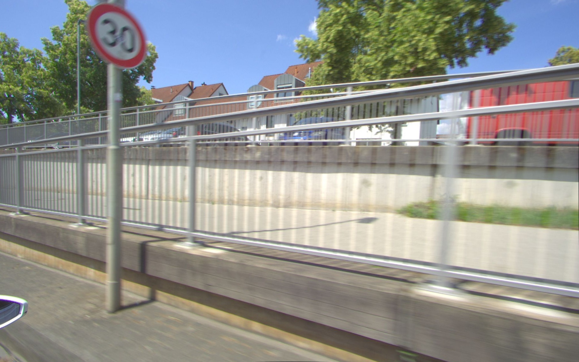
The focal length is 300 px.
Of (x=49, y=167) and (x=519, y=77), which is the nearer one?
(x=519, y=77)

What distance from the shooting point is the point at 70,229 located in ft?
14.0

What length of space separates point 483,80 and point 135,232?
4.03 metres

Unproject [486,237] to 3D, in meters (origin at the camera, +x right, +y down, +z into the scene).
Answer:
(2.59, 0.65, 3.91)

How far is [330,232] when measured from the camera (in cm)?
427

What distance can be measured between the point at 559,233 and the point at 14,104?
3079 cm

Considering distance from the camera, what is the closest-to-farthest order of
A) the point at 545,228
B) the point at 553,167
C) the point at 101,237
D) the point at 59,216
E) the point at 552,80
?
1. the point at 552,80
2. the point at 101,237
3. the point at 545,228
4. the point at 553,167
5. the point at 59,216

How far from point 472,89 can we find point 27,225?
6.61 m

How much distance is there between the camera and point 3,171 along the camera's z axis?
20.2ft

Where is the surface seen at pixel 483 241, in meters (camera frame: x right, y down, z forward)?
(2.40, 0.66, 3.67)

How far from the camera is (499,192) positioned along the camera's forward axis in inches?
208

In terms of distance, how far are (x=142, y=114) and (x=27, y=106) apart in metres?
19.7

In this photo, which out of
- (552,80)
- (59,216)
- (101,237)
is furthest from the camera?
(59,216)

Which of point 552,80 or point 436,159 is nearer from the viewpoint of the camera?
point 552,80

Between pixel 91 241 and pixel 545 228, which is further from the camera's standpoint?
pixel 545 228

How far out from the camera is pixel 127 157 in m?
3.69

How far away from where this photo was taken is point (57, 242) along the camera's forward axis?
4505mm

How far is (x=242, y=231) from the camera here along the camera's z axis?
4.14 metres

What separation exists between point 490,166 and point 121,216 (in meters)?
5.81

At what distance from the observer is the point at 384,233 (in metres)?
4.23

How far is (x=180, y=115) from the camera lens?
873 cm

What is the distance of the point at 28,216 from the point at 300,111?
222 inches

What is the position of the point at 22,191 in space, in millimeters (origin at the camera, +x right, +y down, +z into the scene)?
(-5122, 83, 5674)
